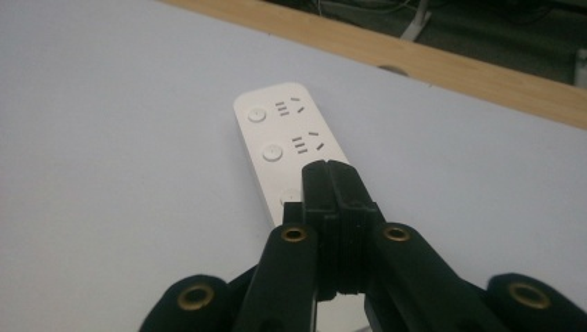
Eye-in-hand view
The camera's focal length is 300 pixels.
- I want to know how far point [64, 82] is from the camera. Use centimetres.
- ~31.9cm.
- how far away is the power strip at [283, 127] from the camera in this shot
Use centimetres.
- ~24.7cm.
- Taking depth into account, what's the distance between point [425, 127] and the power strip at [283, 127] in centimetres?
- ~13.7cm.
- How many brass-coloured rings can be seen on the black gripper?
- Four
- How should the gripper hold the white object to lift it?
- Across its narrow width, without pressing the buttons
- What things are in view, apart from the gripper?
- A white power strip and a pale tabletop with a wooden edge
